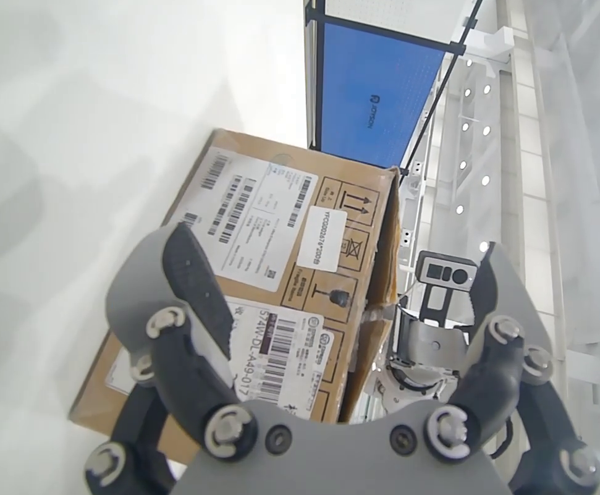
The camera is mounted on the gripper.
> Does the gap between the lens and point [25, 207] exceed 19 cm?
No.
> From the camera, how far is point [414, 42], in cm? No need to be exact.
The camera is 194 cm from point [414, 42].
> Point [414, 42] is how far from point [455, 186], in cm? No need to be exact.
~652 cm
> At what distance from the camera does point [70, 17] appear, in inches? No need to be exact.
It's 5 in away.
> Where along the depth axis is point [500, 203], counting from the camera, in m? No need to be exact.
About 6.83 m from the camera.
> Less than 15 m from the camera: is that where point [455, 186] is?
Yes.
